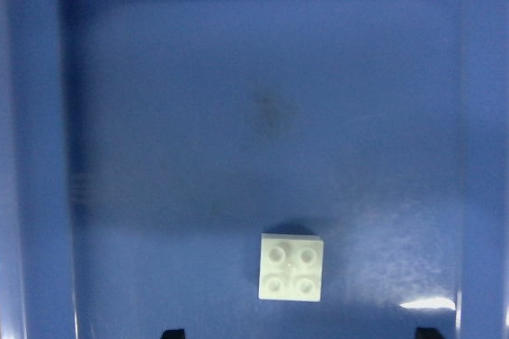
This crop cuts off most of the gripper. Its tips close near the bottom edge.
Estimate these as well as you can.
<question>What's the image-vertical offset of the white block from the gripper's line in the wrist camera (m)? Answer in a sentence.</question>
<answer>You need 0.009 meters up.</answer>
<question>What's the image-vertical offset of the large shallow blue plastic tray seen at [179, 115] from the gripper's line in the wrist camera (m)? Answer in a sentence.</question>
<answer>You need 0.092 meters up.</answer>
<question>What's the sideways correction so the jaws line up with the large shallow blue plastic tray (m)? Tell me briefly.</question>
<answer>Should be 0.067 meters left.</answer>
